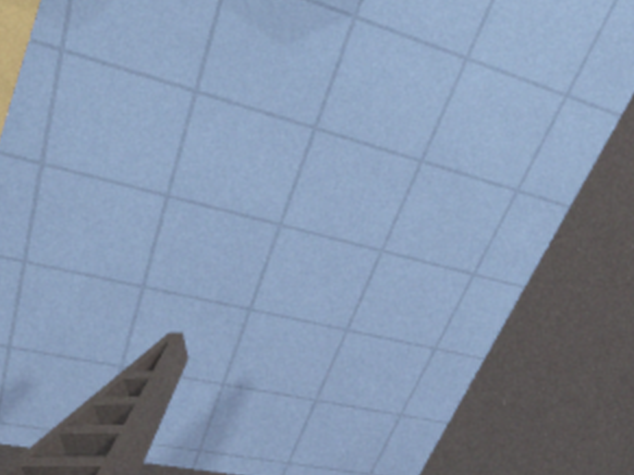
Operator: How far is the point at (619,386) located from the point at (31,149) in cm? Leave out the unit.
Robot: 141.3
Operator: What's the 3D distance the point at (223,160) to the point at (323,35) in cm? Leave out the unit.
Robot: 5.8
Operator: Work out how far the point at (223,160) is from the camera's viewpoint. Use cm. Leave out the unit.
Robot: 24.5
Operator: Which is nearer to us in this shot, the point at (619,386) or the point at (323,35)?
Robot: point at (323,35)
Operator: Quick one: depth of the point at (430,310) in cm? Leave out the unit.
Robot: 28.6
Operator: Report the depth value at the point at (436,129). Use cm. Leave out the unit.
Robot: 24.1
